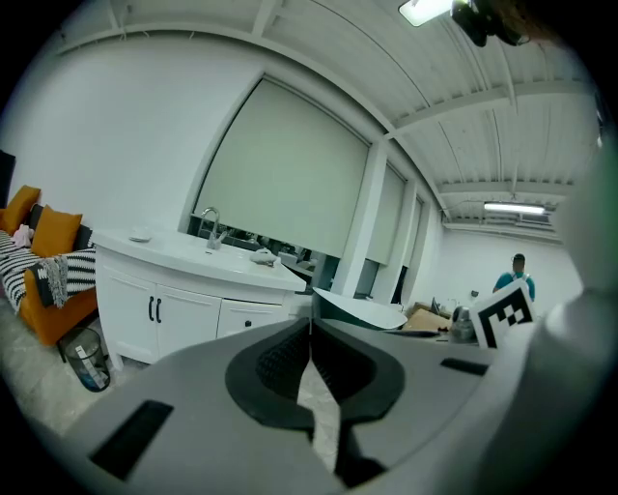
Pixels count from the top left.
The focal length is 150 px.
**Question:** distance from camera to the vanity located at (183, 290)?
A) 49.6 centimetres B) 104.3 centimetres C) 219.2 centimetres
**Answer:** A

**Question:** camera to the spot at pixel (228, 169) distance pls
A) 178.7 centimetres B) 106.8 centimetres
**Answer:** B

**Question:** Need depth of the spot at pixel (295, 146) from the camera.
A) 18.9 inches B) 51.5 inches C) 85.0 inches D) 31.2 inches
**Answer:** B

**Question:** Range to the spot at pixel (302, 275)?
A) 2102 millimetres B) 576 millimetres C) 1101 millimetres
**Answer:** A

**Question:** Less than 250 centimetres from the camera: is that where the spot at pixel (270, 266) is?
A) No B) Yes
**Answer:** B

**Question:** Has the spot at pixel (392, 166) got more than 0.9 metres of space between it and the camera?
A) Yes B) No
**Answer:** A

